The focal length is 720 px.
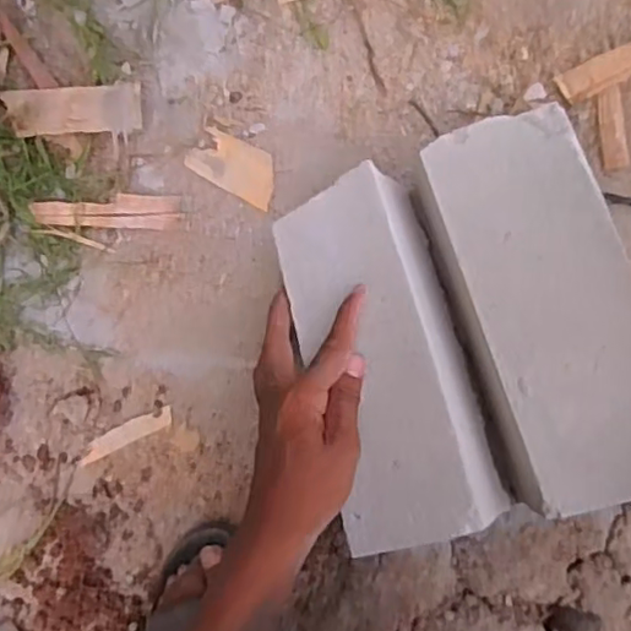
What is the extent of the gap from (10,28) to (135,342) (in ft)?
1.039

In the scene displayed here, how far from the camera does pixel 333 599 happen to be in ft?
1.932

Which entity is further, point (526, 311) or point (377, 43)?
point (377, 43)

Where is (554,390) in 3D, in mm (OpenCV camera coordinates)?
(154, 48, 485)

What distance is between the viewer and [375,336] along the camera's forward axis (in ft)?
1.638

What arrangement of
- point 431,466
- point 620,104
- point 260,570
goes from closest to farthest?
point 260,570 < point 431,466 < point 620,104

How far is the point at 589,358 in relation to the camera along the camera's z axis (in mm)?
488

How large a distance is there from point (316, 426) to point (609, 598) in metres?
0.287

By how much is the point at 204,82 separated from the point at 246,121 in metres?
0.056

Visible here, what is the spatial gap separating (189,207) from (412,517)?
0.330 m

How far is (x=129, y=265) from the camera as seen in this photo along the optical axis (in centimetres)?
65.0

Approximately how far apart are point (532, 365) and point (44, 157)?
0.457 meters

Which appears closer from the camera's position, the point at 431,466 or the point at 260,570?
the point at 260,570

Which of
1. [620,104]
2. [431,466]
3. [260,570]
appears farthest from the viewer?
[620,104]

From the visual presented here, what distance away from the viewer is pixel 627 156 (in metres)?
0.602

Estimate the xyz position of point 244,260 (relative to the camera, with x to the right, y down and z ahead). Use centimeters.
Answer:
(-6.3, -4.9, 63.6)

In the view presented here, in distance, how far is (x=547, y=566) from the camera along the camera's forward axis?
0.572 meters

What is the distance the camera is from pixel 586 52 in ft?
2.001

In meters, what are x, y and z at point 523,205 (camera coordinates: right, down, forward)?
(0.142, -0.076, 0.508)

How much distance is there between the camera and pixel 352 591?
58.1 centimetres

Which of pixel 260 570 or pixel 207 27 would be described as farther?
pixel 207 27

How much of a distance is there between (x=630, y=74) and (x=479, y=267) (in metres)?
0.238

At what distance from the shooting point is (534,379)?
488 millimetres
